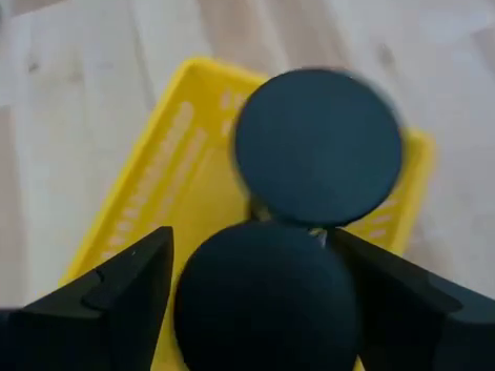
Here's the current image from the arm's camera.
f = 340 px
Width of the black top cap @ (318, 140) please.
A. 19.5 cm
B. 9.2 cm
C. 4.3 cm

C. 4.3 cm

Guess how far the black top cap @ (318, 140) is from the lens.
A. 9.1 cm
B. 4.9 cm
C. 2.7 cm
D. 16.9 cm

A. 9.1 cm

